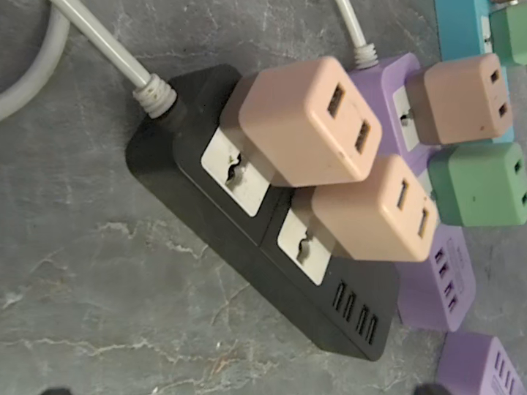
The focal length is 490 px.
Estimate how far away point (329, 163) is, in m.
0.172
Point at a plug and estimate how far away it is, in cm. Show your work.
Location: (301, 123)
Opposite edges: (229, 137), (375, 114)
Span in the image = sqrt((375 - 229)**2 + (137 - 114)**2) = 148 px
Actual span ~ 5.3 cm
Distance = focal length * actual span / span in the image = 490 * 5.3 / 148 = 17.5 cm
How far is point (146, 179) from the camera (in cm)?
19.1
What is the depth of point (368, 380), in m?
0.290
